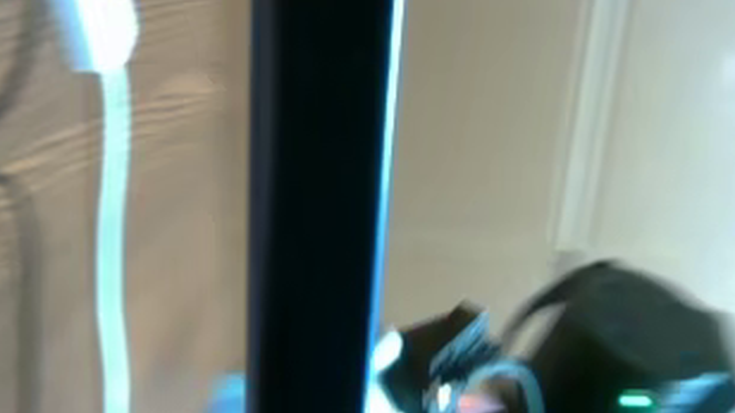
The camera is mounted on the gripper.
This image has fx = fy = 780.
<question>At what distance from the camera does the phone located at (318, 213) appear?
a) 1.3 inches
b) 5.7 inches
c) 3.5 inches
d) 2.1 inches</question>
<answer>d</answer>
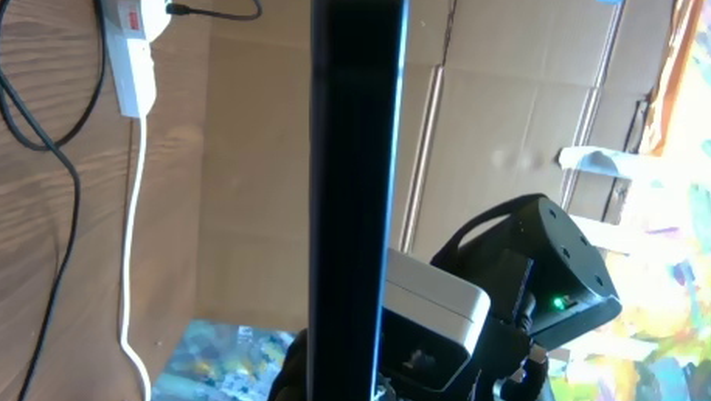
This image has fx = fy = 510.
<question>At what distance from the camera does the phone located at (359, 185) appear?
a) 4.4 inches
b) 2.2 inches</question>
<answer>b</answer>
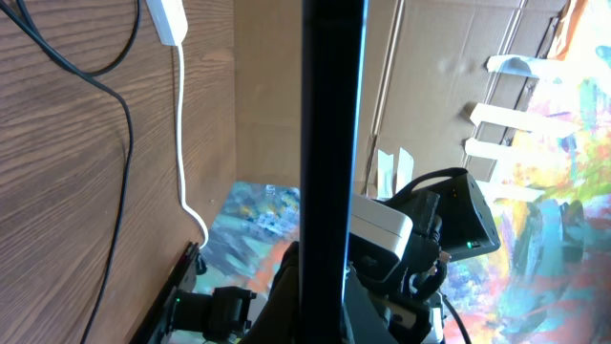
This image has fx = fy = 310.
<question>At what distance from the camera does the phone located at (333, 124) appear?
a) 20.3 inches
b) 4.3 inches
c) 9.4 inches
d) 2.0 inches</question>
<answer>d</answer>
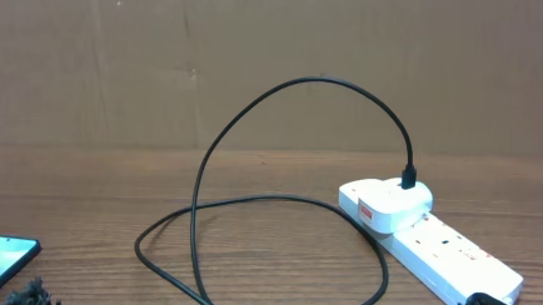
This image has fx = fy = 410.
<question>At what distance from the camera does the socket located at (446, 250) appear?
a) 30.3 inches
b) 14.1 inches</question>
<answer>b</answer>
